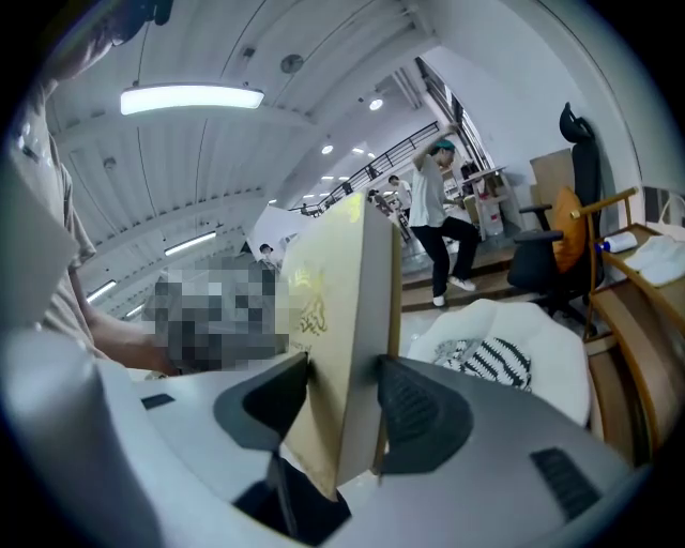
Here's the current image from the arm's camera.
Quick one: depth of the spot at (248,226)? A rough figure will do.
413 cm
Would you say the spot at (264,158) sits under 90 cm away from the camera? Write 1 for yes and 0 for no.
0
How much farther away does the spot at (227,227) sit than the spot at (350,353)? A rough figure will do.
356 cm
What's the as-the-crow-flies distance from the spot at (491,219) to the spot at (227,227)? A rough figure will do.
540 cm
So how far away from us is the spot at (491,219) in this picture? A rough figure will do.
150 cm
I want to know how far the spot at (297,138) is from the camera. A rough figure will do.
200 cm
